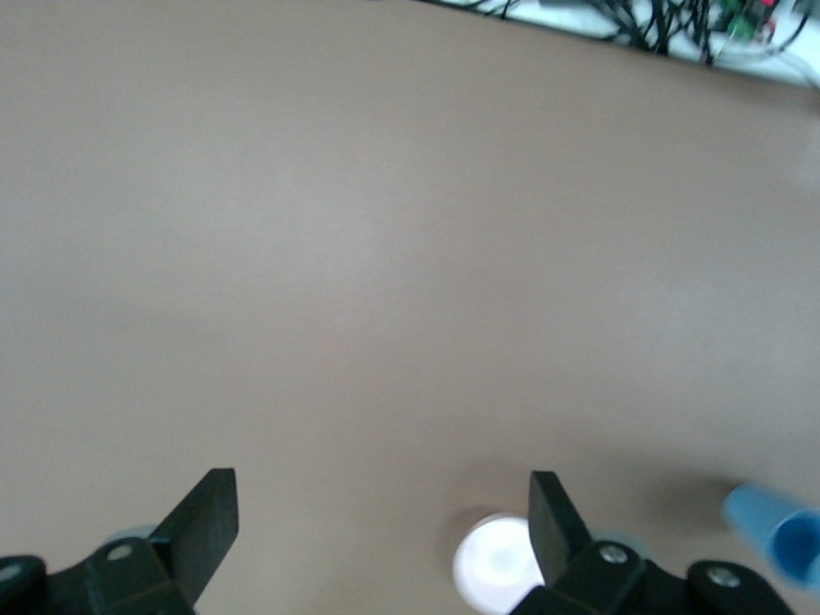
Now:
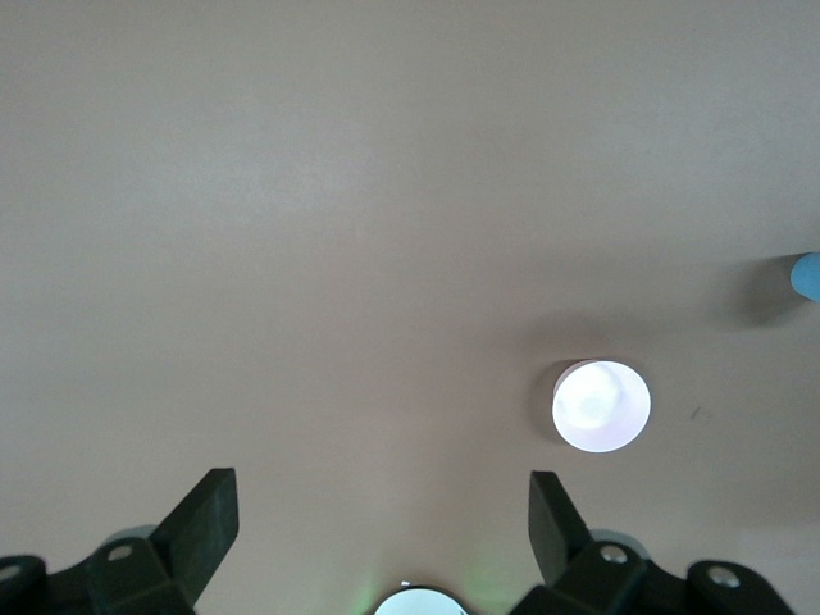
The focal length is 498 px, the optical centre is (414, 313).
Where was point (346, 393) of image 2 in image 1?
[276, 466]
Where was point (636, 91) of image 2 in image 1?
[625, 283]
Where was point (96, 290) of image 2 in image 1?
[89, 290]
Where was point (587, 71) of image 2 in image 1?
[586, 252]
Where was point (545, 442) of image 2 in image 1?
[447, 581]
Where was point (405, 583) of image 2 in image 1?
out of view
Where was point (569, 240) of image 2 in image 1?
[528, 394]
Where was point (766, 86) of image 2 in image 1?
[742, 318]
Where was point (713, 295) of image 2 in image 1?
[648, 492]
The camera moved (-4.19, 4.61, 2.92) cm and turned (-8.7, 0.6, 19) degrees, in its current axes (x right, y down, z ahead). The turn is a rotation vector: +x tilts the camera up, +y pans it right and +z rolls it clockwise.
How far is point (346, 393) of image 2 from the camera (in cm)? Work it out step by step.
Same point in image 1: (276, 466)
Lens distortion: small
Without the rotation = (276, 466) rotated by (8.7, -0.6, -19) degrees = (319, 423)
Disparity in y = 423 − 393 = 30 px
Pixels from centre = 423 − 313 = 110 px
Depth = (focal length × move down − pixels from centre × move ahead) / disparity = (498 × 4.61 − 110 × 2.92) / 30 = (2295.78 − 321.2) / 30 = 1974.58 / 30 = 65.8 cm
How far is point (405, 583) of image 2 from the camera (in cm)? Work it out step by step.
Same point in image 1: out of view, so can't triangulate
Depth by eye ≈ 70.8 cm
